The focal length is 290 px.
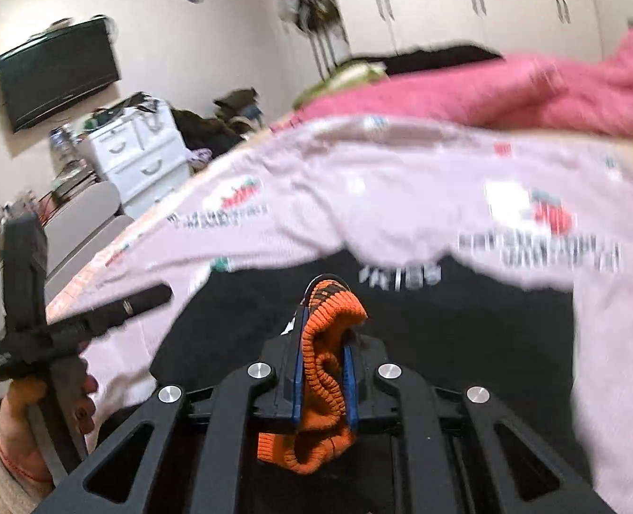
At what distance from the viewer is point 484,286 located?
0.265 m

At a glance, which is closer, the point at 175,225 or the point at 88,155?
the point at 175,225

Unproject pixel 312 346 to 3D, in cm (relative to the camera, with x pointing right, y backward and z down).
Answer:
(-0.1, -9.7, 3.1)

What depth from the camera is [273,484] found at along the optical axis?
16.5cm

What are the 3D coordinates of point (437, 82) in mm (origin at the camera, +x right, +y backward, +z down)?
(341, -658, -491)

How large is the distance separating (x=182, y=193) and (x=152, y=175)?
83.1 centimetres

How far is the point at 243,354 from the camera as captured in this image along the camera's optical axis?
0.897ft

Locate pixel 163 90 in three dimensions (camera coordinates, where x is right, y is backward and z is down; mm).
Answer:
(-1136, -1642, -1200)

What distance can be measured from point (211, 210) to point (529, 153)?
704 mm

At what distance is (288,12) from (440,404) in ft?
11.749

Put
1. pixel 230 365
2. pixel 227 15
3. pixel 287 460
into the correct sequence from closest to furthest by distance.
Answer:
pixel 287 460, pixel 230 365, pixel 227 15

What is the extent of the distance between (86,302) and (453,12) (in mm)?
2779

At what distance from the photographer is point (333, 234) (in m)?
0.406

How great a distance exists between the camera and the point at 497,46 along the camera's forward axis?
60.61 inches

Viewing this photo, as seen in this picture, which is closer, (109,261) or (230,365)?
(230,365)

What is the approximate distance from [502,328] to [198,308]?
332 millimetres

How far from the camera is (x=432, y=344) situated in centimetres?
23.6

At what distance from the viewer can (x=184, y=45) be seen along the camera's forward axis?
5.508 feet

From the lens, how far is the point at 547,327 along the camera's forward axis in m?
0.197

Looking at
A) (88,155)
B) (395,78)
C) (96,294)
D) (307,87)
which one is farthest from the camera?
(307,87)

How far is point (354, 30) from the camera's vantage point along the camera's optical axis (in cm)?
192.8

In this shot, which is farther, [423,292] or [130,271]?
[130,271]

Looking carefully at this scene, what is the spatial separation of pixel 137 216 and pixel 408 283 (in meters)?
1.488
